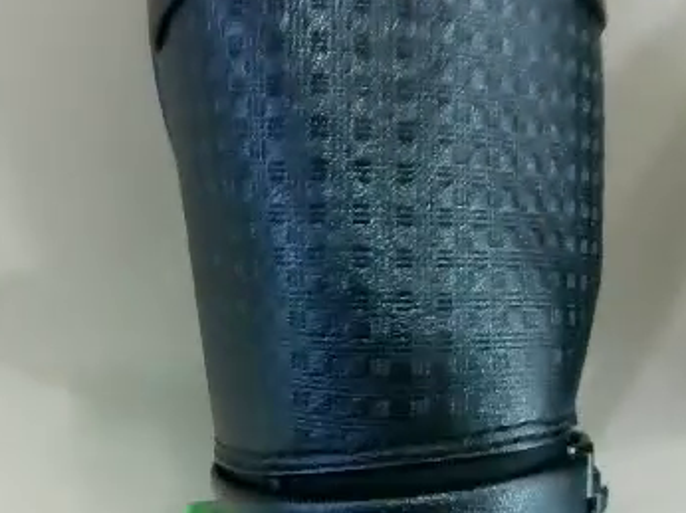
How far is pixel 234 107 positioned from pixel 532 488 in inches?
2.47

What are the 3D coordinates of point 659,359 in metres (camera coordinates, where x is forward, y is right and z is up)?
(0.223, 0.106, -0.031)

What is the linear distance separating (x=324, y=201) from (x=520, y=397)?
0.119 feet

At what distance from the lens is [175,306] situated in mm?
174

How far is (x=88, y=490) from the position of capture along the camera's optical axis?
0.670ft

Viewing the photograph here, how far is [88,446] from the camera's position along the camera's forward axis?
0.194 meters

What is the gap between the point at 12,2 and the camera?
12.7 cm

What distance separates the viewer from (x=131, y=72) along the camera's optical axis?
0.461 ft

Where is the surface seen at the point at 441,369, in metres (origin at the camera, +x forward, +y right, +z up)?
(0.090, 0.012, -0.014)

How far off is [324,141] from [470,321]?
0.029m

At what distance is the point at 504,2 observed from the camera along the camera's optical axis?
0.090m

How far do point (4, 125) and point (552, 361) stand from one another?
0.117 meters

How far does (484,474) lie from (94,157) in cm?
10.5

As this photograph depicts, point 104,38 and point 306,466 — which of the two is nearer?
point 306,466

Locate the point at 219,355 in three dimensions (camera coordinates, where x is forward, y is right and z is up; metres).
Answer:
(0.100, -0.017, -0.014)

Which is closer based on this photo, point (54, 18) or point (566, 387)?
point (566, 387)

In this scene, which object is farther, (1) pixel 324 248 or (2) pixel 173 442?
(2) pixel 173 442

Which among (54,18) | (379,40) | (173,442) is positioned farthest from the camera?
(173,442)

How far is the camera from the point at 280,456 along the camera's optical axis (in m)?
0.093

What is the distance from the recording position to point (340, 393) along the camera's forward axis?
0.294 feet

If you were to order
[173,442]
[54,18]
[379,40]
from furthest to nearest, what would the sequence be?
[173,442] > [54,18] > [379,40]

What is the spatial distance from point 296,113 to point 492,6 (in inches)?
1.16

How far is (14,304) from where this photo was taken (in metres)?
0.163
